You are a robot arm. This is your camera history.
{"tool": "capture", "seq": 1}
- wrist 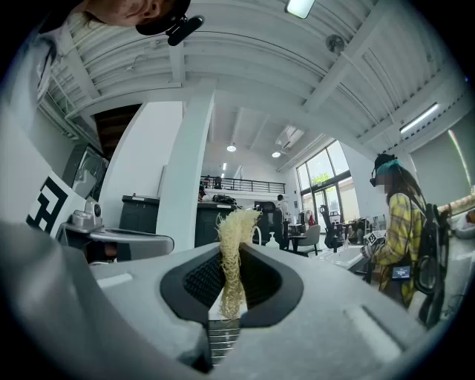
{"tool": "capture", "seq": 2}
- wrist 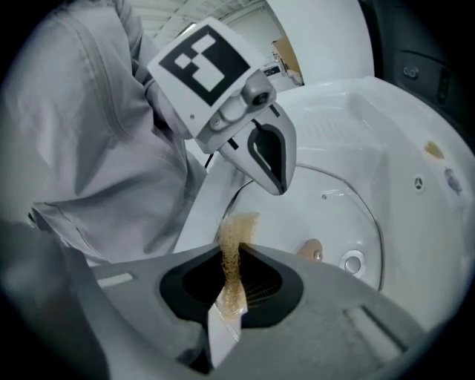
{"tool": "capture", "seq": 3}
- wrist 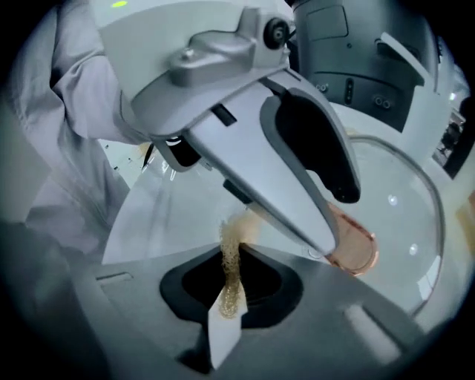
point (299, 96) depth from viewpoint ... 0.2ft
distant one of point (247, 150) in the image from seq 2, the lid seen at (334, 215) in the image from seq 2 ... the lid seen at (334, 215) in the image from seq 2
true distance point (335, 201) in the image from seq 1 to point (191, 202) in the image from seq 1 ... 18.3ft
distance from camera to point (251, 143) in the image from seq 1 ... 19.7ft
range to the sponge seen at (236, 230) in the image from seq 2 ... 0.4ft
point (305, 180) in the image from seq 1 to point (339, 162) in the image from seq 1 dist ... 6.9ft
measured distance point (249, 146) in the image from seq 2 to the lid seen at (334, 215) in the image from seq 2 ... 0.8ft
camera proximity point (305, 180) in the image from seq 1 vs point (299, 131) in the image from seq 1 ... point (299, 131) in the image from seq 1
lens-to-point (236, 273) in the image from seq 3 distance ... 0.2ft
